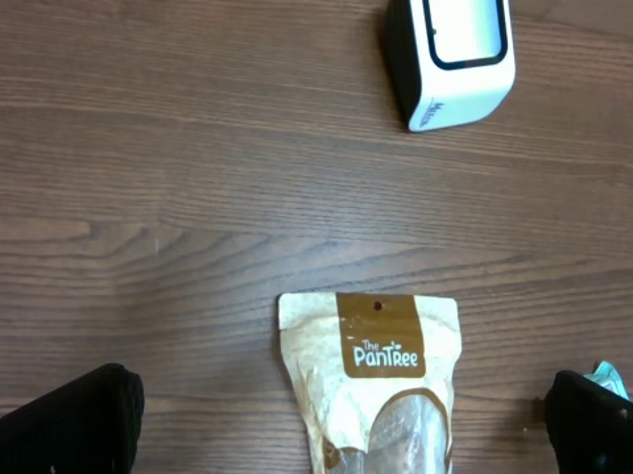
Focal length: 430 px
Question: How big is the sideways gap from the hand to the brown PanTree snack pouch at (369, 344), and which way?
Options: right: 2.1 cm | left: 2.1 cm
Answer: right: 2.1 cm

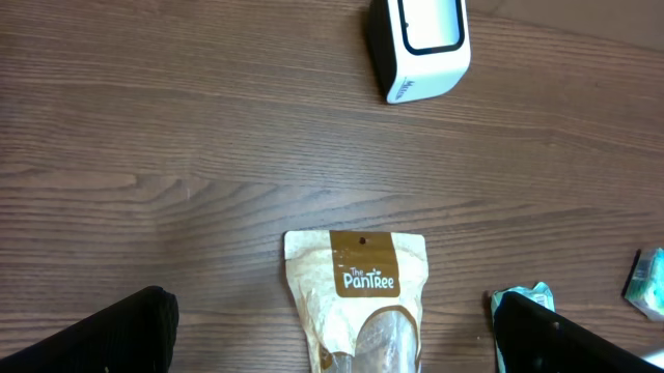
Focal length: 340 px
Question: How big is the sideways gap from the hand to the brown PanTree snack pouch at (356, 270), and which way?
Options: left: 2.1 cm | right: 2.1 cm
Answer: right: 2.1 cm

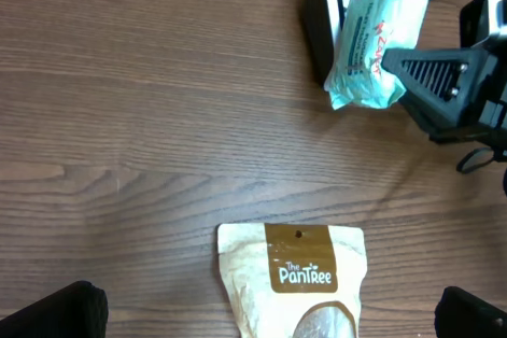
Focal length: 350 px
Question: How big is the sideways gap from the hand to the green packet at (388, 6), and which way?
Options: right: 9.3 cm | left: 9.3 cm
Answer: right: 9.3 cm

